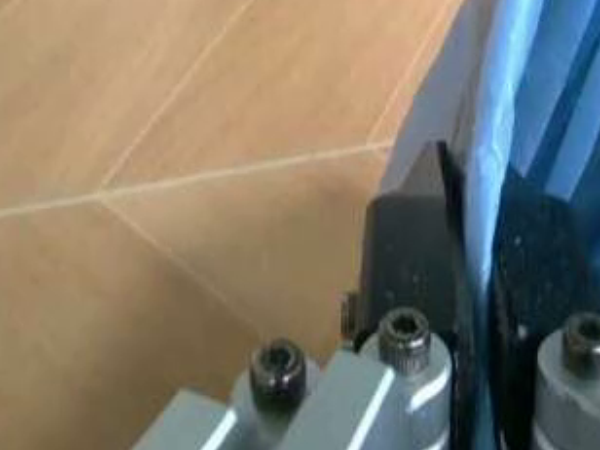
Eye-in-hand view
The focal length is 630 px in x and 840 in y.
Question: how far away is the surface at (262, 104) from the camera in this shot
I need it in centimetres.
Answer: 51.4cm.

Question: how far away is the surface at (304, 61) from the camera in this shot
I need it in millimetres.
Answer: 533mm.

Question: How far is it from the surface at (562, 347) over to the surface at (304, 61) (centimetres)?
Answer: 46.4cm.

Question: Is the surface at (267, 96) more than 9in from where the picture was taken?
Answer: Yep.

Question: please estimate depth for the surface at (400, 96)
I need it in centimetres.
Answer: 52.5cm.

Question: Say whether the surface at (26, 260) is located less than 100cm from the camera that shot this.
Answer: Yep.

